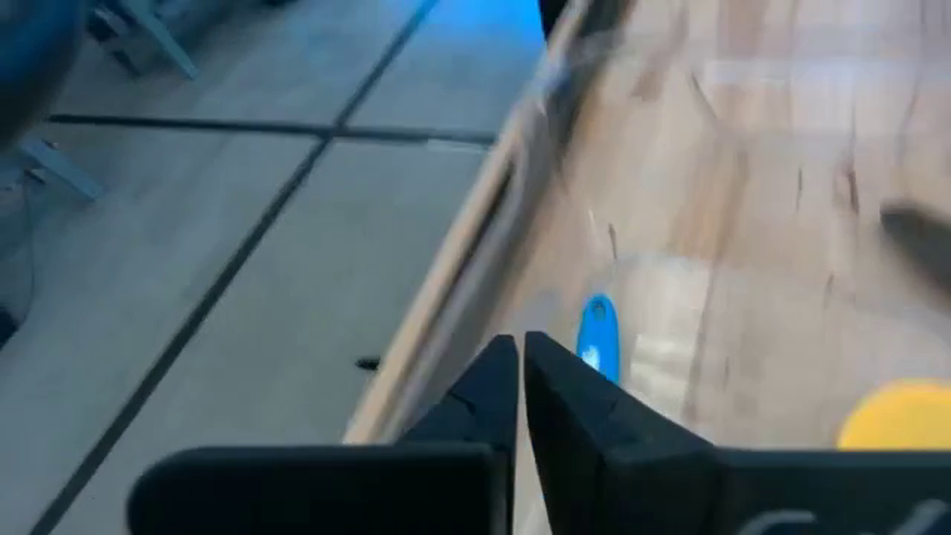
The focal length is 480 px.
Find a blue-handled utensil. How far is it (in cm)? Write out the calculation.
Pixel: (599, 339)
Endpoints: (578, 338), (618, 338)
Span in pixels = 618 − 578 = 40 px
Real span ≈ 1.7 cm
Distance = focal length × real span ÷ span in pixels = 480 × 1.7 ÷ 40 = 20.4 cm
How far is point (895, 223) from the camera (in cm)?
20.4
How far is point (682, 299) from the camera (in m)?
0.216
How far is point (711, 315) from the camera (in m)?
0.207
